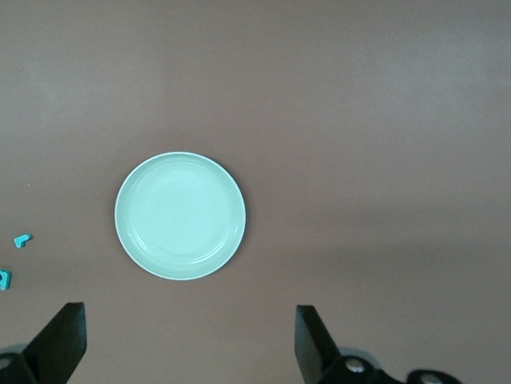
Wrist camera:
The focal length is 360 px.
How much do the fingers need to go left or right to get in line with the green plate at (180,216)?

It's 0.043 m to the left.

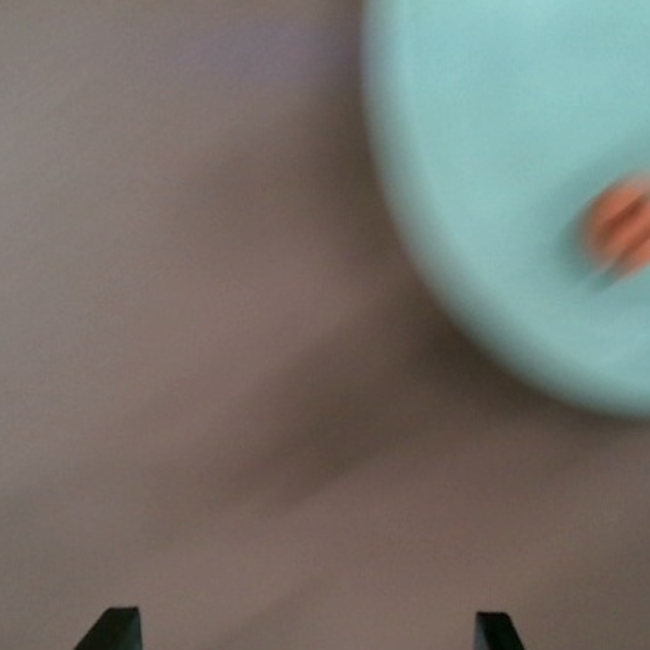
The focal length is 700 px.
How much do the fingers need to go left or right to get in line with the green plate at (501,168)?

It's 0.052 m to the right.

